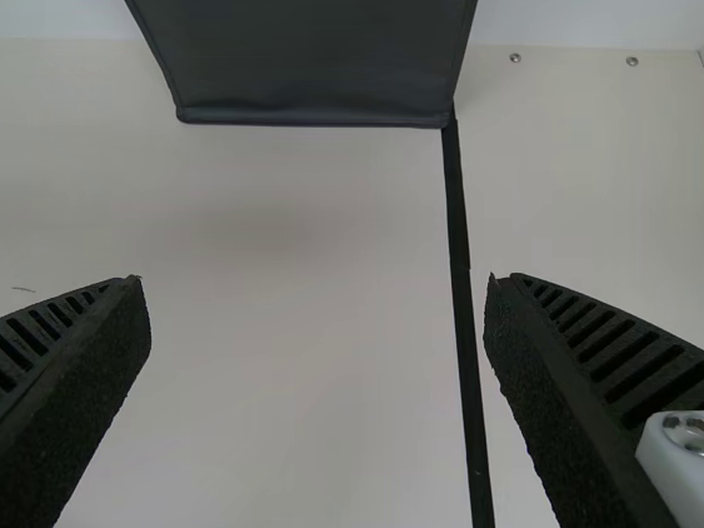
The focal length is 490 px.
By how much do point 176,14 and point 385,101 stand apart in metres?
0.211

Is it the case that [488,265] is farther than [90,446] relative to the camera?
Yes

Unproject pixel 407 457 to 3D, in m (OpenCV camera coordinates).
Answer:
(0.045, 0.158, 0.403)

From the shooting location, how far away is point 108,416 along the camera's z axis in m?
0.092

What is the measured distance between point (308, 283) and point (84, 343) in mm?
377

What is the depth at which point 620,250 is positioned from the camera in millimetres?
476

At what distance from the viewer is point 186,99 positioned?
0.505m

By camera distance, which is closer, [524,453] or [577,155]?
[524,453]

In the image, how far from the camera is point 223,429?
0.410 m

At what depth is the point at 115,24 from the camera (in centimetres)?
56.0

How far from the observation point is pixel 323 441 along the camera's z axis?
1.336 feet

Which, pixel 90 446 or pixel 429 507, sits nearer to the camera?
pixel 90 446

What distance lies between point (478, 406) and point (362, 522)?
133mm

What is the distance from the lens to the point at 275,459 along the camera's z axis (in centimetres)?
40.1

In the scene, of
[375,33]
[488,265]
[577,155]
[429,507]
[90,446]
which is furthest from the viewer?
[577,155]

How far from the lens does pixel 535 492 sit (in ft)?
1.291

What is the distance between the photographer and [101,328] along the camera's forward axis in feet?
0.296

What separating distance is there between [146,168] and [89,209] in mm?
70

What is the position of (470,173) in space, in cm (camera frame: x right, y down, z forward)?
(12.4, -9.4, 50.9)

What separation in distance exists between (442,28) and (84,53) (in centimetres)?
42.4

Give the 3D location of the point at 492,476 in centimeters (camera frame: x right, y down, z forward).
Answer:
(11.4, 17.2, 39.7)

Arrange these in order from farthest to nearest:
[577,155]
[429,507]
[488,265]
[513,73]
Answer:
[513,73] > [577,155] > [488,265] > [429,507]

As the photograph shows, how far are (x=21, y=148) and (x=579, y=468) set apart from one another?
0.613 metres
